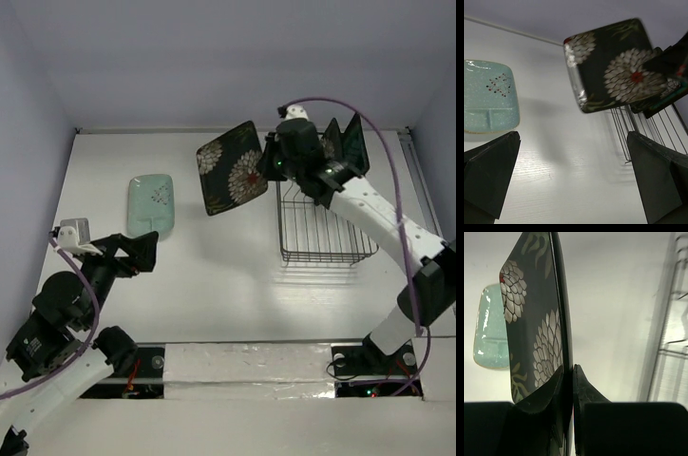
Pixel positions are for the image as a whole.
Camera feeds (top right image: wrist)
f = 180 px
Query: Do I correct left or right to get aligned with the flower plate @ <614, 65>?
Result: right
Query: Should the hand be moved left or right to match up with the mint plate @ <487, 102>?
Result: left
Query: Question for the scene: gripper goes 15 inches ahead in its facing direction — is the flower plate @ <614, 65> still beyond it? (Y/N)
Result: N
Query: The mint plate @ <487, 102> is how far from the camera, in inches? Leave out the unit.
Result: 17.2
